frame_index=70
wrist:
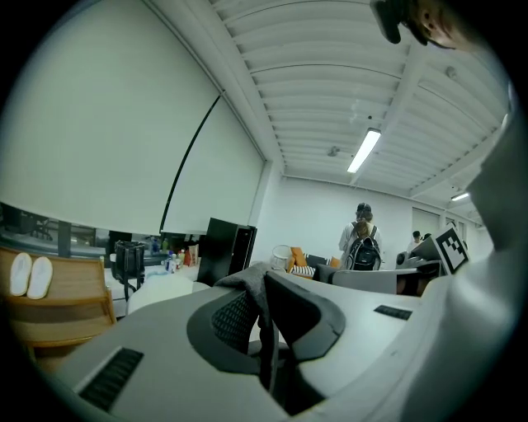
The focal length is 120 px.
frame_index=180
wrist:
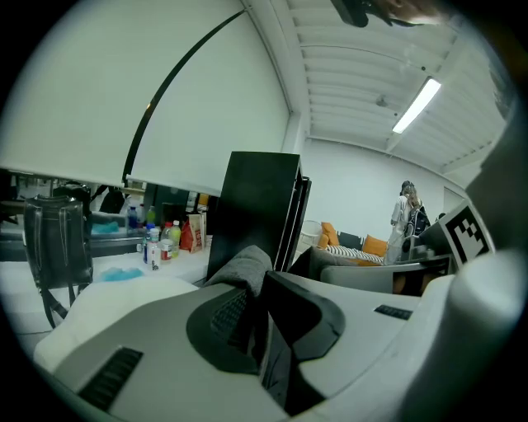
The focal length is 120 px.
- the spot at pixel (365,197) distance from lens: 7 feet
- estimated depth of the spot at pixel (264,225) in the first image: 10 feet
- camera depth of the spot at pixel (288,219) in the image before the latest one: 11 feet
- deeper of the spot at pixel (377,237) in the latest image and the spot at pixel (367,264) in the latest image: the spot at pixel (377,237) in the latest image
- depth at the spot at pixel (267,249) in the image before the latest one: 11 feet
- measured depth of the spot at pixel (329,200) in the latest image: 8 feet
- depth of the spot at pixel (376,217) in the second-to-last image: 9 feet
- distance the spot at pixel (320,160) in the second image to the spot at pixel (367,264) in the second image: 8 feet
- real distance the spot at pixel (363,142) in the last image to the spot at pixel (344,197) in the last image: 5 feet
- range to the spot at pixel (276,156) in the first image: 9 feet
